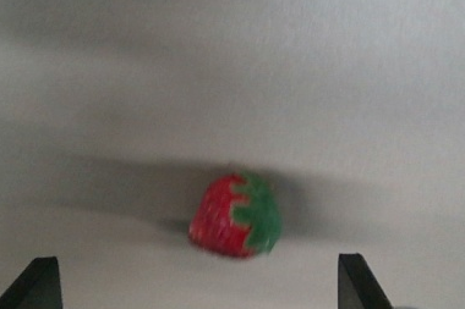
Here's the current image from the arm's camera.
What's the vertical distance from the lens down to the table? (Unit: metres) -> 0.16 m
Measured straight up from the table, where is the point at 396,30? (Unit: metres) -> 0.00 m
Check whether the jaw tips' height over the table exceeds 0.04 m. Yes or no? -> no
